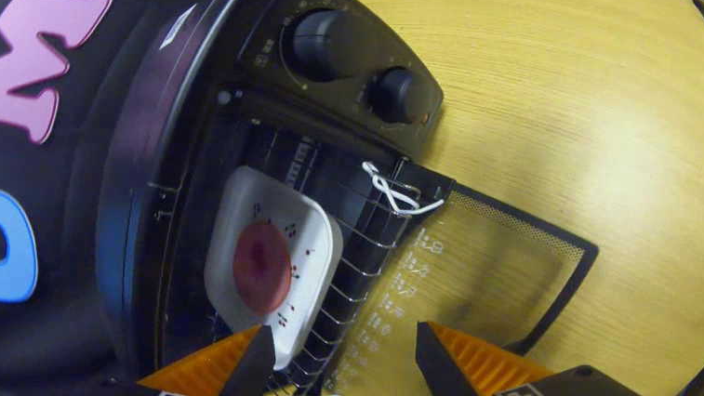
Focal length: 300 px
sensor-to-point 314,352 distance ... 21.1 cm
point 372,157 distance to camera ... 18.7 cm
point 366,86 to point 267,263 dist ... 15.4 cm
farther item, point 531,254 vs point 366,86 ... point 531,254
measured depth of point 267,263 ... 21.2 cm
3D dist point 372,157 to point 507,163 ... 11.0 cm
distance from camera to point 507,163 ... 21.2 cm
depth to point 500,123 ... 21.7 cm
